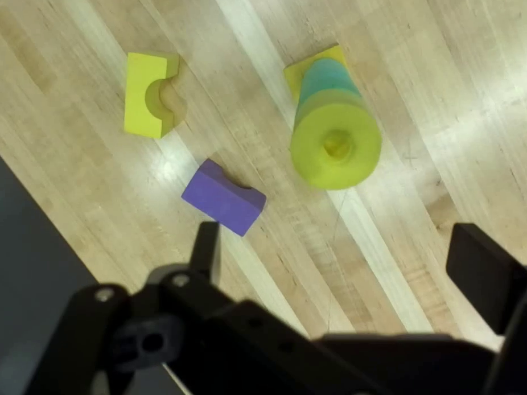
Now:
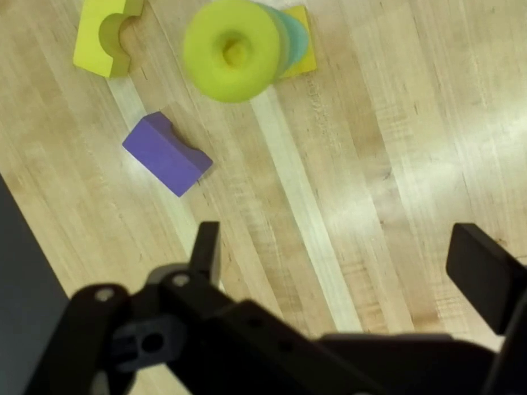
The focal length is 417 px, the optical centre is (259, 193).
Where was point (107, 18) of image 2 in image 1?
[150, 85]
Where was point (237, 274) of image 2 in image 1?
[304, 296]
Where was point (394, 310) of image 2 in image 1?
[460, 308]
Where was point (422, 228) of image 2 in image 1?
hidden
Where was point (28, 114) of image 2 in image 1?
[83, 180]
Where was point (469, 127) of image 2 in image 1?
[512, 126]
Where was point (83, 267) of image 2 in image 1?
hidden
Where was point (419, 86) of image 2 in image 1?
[457, 96]
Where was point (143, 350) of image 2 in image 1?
on the gripper
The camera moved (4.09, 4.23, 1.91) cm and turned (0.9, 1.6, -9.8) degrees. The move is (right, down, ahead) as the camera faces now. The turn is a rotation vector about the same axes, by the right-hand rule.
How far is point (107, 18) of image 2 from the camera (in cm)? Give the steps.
Same point in image 1: (150, 85)
Lens distortion: small
Without the rotation = (150, 85) rotated by (-0.9, -1.6, 9.8) degrees = (158, 73)
Shift in y = 73 - 18 = 55 px
Pixels from centre = 73 - 193 = -120 px
Depth = (focal length · move down - pixels from centre · move ahead) / shift = (417 · 4.23 - (-120) · 1.91) / 55 = (1763.91 - (-229.2)) / 55 = 1993.11 / 55 = 36.2 cm
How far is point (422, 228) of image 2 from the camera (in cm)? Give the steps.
Same point in image 1: hidden, so can't triangulate
Depth ≈ 41.0 cm
